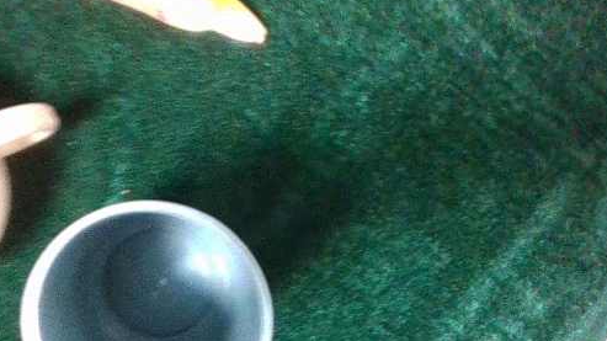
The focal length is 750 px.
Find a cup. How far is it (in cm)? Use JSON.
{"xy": [148, 303], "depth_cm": 32.0}
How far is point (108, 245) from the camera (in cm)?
29.7
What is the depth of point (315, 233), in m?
0.32
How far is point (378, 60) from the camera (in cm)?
31.6
